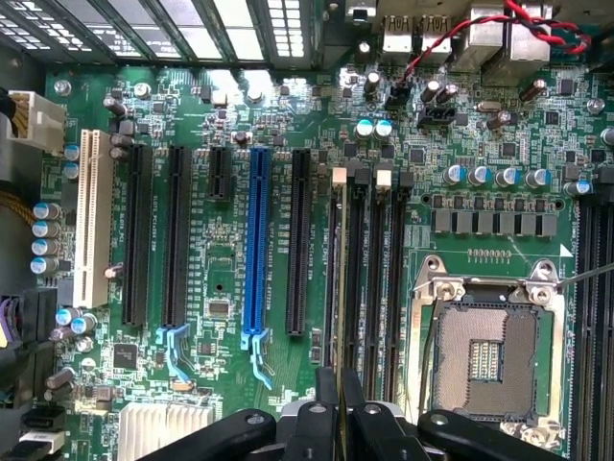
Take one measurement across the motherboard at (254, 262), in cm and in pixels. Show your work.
Physical size ~ 27.3 cm
Edge pixels: (33, 264), (577, 260)
Apparent size = sqrt((577 - 33)**2 + (264 - 260)**2) = 544 px
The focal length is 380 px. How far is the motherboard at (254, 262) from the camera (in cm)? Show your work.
Distance = focal length * physical size / apparent size = 380 * 27.3 / 544 = 19.1 cm
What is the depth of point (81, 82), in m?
0.194
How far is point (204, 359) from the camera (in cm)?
19.3
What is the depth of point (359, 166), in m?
0.191
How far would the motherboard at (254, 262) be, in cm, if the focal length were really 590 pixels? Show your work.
Distance = focal length * physical size / apparent size = 590 * 27.3 / 544 = 29.6 cm
